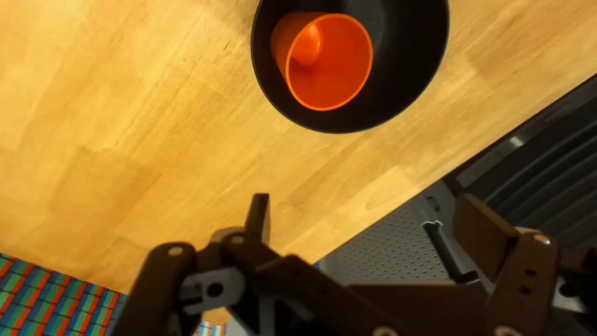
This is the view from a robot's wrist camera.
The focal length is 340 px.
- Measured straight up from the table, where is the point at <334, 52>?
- It's 3.1cm up.
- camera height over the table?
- It's 35.6cm up.
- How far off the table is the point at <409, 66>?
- It's 4.7cm up.
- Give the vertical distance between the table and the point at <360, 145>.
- It's 0.0cm up.
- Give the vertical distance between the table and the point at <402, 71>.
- It's 4.4cm up.
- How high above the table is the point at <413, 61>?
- Its height is 4.9cm.
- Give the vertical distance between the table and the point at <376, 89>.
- Its height is 3.5cm.
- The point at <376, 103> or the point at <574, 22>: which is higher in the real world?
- It's the point at <376, 103>.
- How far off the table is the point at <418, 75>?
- It's 6.5cm up.
